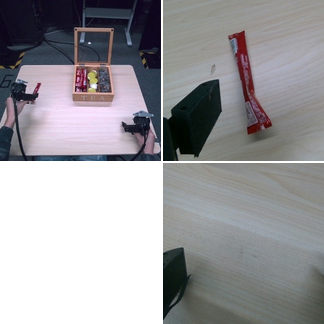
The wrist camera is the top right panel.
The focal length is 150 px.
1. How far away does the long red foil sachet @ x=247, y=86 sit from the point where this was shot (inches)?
About 7.1 inches
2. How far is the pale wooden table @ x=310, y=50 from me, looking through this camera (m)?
About 0.208 meters
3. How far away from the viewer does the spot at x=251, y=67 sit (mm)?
About 207 millimeters
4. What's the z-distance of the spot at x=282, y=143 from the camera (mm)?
About 159 millimeters
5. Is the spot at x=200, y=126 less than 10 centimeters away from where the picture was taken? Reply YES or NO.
YES
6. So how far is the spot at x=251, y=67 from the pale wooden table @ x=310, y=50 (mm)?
About 93 millimeters
